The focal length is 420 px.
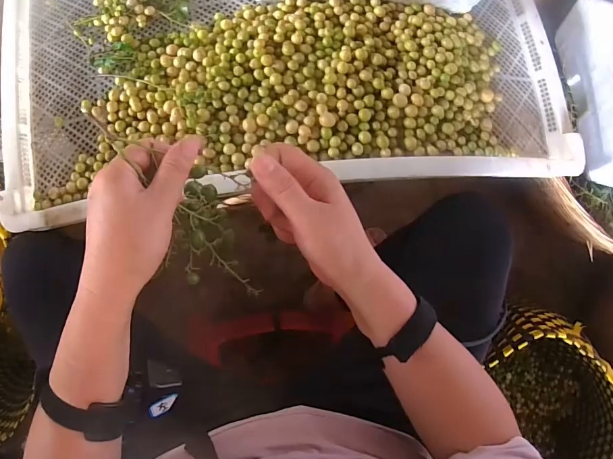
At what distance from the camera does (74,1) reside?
0.514 metres

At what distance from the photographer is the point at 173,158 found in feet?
0.902

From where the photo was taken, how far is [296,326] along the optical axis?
83.4cm

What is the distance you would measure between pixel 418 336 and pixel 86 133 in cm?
48.4

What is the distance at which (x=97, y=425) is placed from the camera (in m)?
0.252

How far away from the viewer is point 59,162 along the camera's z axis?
1.645 feet

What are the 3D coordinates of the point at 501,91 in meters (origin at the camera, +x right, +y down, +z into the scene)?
(0.303, -0.218, 0.560)

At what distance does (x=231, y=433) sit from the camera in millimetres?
325

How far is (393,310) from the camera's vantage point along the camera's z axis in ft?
1.031

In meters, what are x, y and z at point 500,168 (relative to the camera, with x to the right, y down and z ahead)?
(0.262, -0.091, 0.513)

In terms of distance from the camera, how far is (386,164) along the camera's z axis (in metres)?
0.501

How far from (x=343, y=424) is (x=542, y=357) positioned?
35.01 inches

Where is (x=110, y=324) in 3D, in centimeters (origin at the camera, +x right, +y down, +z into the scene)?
(-12.8, 6.1, 24.6)

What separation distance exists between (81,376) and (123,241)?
0.100m

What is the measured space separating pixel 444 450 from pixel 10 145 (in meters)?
0.630

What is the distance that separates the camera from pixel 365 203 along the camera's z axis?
40.27 inches
